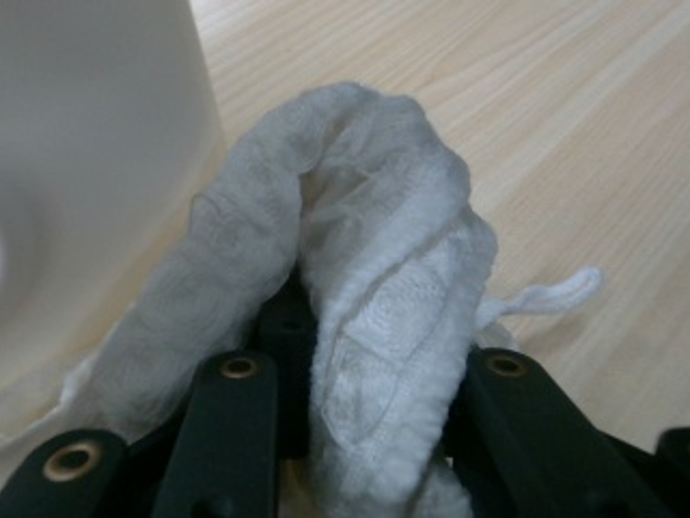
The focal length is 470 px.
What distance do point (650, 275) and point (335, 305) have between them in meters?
0.128

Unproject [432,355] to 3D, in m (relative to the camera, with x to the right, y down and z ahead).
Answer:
(0.013, 0.015, 0.073)

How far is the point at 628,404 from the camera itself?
0.444ft

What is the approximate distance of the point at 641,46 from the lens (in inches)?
8.81

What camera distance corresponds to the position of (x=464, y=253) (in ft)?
0.262

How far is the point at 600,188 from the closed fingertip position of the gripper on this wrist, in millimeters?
118

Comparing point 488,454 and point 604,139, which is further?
point 604,139

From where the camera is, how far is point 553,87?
0.210 m

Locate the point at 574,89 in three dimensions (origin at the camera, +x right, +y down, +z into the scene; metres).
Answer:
(0.098, -0.073, 0.209)

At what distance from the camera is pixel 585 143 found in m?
0.191

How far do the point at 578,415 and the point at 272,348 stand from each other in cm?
4.6

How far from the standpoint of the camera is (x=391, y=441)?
0.069 m

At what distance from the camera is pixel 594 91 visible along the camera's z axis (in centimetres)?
20.8

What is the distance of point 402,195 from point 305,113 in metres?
0.024

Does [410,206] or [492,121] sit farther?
[492,121]

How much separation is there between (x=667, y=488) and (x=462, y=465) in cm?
2.6

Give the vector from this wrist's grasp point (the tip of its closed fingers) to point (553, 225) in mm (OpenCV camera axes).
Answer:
(72, -19, 55)

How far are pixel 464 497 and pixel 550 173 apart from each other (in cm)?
14.4

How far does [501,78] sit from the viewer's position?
0.703 feet

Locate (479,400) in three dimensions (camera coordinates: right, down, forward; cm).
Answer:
(1.9, 2.1, 7.0)

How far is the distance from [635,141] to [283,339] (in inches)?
6.98

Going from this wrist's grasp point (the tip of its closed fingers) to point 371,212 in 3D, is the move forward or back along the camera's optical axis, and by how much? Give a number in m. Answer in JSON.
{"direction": "back", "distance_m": 0.033}

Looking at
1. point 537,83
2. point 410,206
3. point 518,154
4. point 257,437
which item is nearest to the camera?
point 257,437

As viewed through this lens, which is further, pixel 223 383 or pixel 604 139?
pixel 604 139

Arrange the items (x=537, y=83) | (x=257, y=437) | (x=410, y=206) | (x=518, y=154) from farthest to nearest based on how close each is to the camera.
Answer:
(x=537, y=83) → (x=518, y=154) → (x=410, y=206) → (x=257, y=437)

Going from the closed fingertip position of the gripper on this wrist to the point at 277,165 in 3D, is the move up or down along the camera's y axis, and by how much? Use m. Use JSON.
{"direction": "up", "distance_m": 0.024}

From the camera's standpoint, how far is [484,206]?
174 millimetres
